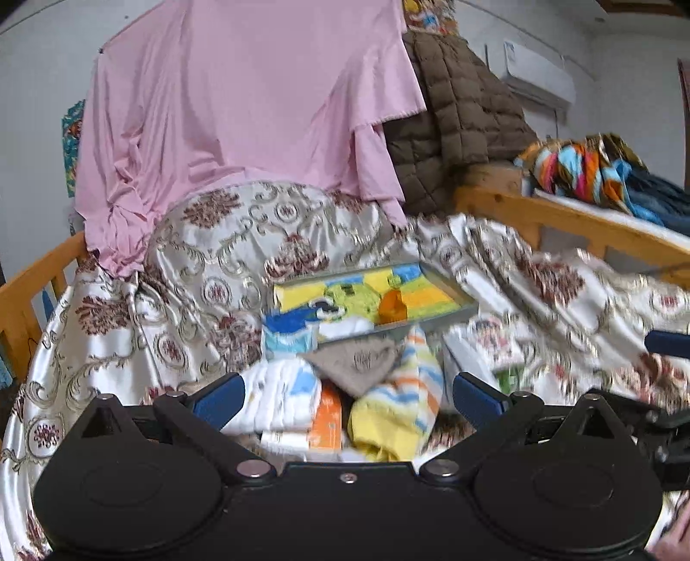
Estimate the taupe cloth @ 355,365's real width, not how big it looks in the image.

roughly 9.6 centimetres

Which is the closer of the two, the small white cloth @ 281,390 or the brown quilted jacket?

the small white cloth

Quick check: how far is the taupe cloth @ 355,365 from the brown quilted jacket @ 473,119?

roughly 77.2 centimetres

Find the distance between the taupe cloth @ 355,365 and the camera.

roughly 36.8 centimetres

